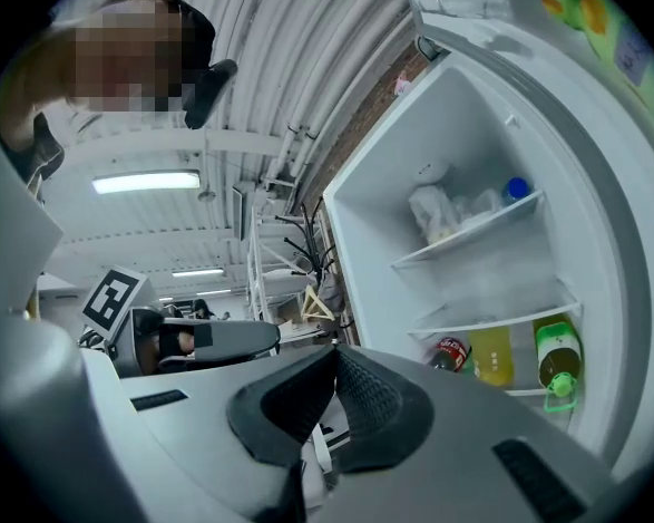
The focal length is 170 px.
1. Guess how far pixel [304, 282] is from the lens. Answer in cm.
166.5 cm
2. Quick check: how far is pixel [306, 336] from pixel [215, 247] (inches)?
126.6 in
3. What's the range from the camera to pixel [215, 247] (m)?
3.268 m
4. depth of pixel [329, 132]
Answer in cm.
128.9 cm
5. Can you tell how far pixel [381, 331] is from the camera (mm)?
392 mm
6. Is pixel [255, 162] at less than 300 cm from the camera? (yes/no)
yes
